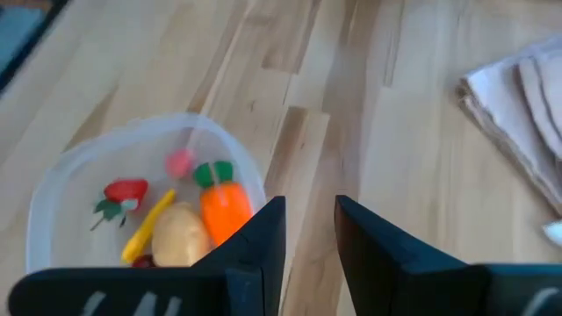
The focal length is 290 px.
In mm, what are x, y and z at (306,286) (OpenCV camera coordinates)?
(17, 103, 230)

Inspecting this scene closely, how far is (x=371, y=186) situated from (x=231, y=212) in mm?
126

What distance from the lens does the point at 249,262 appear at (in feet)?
0.19

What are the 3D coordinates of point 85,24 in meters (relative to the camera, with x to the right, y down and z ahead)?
(-0.242, -0.163, 0.341)

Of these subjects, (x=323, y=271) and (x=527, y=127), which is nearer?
(x=323, y=271)

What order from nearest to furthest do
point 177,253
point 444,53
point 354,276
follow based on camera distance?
point 354,276
point 177,253
point 444,53

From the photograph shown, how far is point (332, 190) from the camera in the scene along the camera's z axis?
0.844ft

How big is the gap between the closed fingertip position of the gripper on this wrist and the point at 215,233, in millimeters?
125

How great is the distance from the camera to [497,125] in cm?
27.0

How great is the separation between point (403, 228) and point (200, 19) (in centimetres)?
31.7

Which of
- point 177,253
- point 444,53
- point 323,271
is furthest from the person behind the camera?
point 444,53

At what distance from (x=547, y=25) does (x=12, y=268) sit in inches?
23.04

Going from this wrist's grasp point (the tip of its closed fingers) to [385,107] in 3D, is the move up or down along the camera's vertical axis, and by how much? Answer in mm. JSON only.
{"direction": "up", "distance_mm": 70}

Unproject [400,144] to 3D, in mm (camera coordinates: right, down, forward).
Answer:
(109, -14, 272)

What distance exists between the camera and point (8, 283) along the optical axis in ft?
0.78

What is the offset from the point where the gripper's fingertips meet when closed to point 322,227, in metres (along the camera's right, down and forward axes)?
(0.021, 0.041, 0.137)

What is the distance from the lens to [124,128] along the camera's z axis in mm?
286

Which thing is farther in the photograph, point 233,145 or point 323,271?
point 233,145

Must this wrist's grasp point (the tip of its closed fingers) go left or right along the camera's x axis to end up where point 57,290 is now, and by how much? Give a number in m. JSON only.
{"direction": "left", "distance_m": 0.039}

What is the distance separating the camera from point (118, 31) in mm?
335

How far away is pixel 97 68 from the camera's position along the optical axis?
1.036ft

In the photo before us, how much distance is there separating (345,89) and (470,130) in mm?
127

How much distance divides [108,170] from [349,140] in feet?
0.76

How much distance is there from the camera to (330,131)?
0.28 m

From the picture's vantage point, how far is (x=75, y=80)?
31.0 cm

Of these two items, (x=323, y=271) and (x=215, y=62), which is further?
(x=215, y=62)

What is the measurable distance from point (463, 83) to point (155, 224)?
1.053 feet
